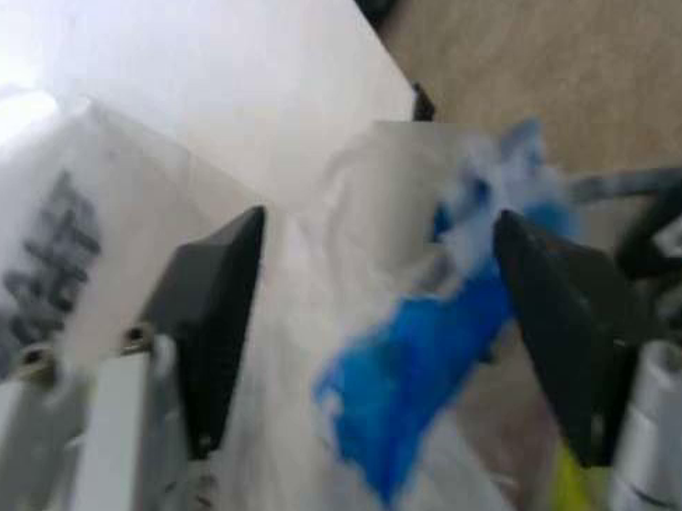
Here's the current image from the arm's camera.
> Along the viewing direction, how far away is point [72, 52] (centimetres)?
about 35.7 cm
> depth of point [240, 67]
Report lengths in centimetres.
about 48.0 cm
> I need to know: is point [53, 49] nearer the camera than point [287, 259] is?
yep
